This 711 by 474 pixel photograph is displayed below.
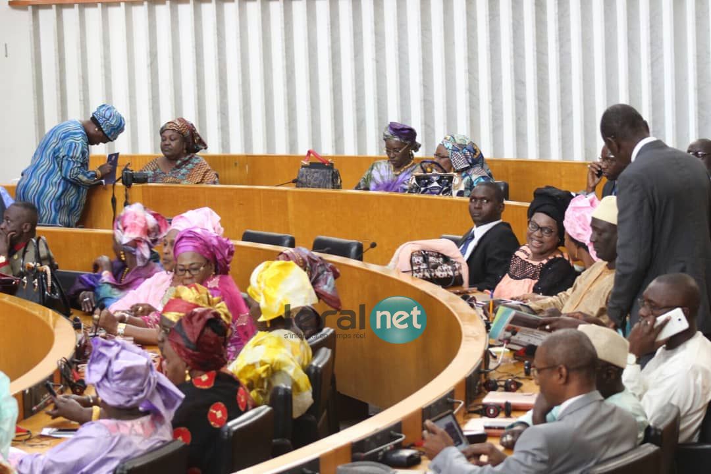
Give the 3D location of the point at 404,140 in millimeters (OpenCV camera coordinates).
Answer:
(376, -740, 16437)

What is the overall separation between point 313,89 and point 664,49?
13.4 ft

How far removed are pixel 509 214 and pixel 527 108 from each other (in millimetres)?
6745

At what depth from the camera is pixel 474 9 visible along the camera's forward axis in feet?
65.2

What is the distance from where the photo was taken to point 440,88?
20.4 metres

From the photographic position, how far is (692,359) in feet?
20.4

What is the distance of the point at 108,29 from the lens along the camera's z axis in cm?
2233

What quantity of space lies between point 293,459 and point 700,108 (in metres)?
14.0

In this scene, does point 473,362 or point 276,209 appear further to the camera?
point 276,209

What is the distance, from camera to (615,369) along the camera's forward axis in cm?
564

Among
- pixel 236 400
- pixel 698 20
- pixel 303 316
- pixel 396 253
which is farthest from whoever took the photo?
pixel 698 20

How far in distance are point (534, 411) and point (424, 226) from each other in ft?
28.1

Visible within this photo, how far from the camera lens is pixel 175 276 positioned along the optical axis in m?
9.83

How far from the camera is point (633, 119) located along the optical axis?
7586 mm

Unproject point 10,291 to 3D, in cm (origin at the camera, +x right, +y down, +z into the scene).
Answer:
(-175, 28, 1087)

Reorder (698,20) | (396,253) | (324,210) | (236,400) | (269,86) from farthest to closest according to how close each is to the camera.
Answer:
1. (269,86)
2. (698,20)
3. (324,210)
4. (396,253)
5. (236,400)

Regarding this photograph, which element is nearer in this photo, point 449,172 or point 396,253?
point 396,253

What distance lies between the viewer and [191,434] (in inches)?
244

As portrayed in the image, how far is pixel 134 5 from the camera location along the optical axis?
72.7 ft

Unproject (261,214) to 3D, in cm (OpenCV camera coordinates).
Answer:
(-69, -17, 1573)

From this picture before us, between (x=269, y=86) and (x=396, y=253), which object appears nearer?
(x=396, y=253)

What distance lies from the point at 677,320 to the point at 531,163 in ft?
36.5

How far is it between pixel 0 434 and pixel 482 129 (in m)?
15.0
